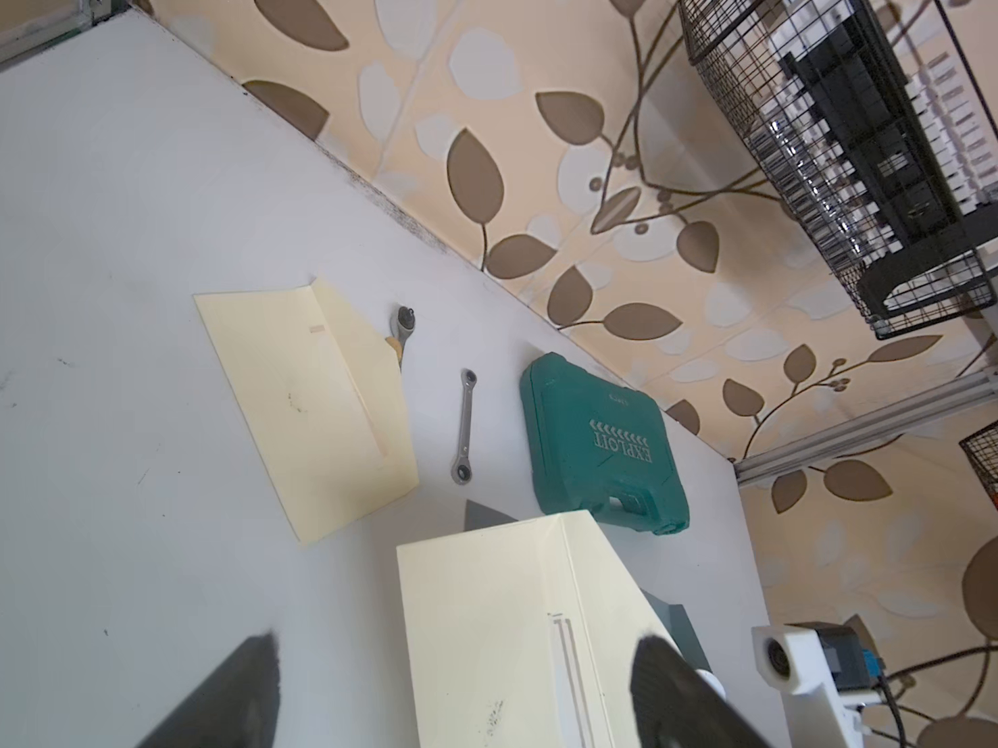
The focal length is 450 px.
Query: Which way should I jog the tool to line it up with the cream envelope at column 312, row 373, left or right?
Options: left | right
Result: left
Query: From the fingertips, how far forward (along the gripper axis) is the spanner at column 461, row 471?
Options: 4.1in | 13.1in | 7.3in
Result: 13.1in
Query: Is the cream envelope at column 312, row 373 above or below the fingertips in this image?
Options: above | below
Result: above
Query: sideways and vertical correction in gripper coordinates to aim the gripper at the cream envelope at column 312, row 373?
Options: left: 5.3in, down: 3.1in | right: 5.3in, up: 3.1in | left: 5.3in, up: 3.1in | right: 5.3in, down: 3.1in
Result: left: 5.3in, down: 3.1in
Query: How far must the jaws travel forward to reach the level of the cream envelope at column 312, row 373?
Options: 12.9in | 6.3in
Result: 12.9in
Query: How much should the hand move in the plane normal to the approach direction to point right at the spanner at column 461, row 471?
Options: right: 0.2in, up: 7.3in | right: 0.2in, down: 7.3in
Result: right: 0.2in, down: 7.3in
